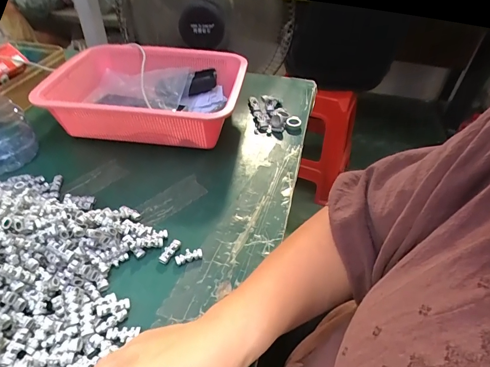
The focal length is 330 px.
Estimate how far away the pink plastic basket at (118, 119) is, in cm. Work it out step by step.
Edges: (29, 92), (233, 110)
True span ≈ 34.4 cm
Span in the image = sqrt((233 - 29)^2 + (110 - 92)^2) = 205 px
Distance = focal length * true span / span in the image = 330 * 34.4 / 205 = 55.4 cm
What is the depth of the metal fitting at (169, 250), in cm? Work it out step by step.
Edges: (178, 240), (160, 262)
True span ≈ 3.3 cm
Span in the image = sqrt((178 - 160)^2 + (262 - 240)^2) = 28 px
Distance = focal length * true span / span in the image = 330 * 3.3 / 28 = 38.9 cm
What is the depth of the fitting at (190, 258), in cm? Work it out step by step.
Edges: (174, 260), (202, 251)
True span ≈ 3.2 cm
Span in the image = sqrt((202 - 174)^2 + (260 - 251)^2) = 29 px
Distance = focal length * true span / span in the image = 330 * 3.2 / 29 = 36.4 cm
